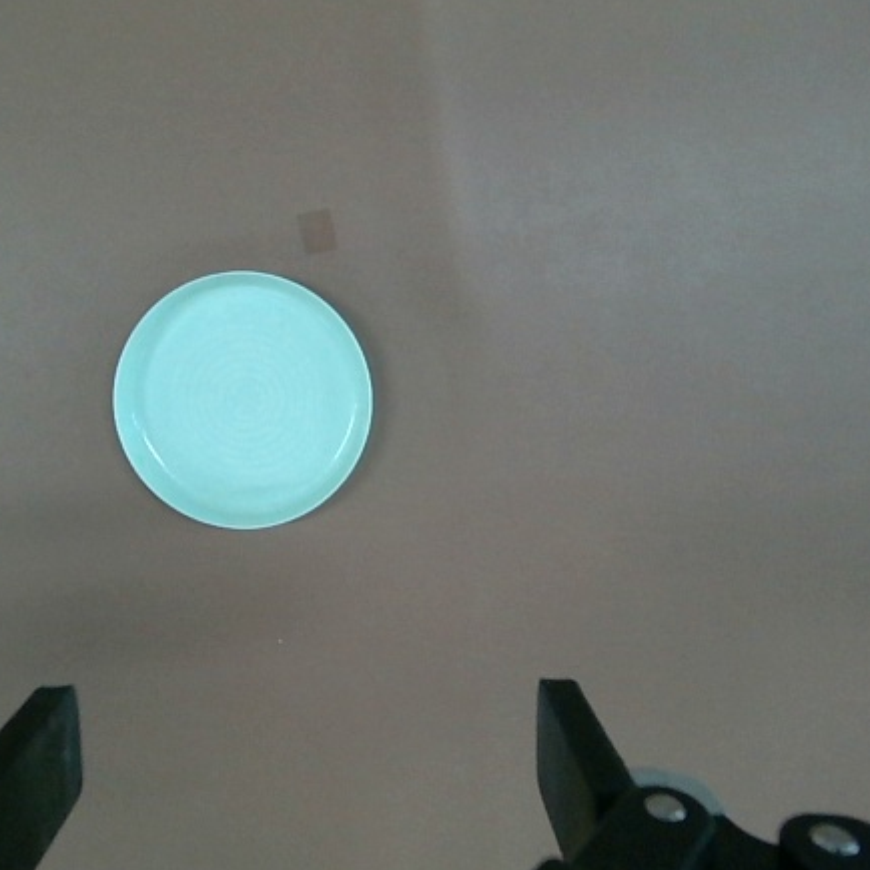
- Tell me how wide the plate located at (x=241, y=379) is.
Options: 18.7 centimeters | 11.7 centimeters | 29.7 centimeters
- 18.7 centimeters
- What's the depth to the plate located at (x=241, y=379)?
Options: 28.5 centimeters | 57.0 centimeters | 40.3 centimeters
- 57.0 centimeters
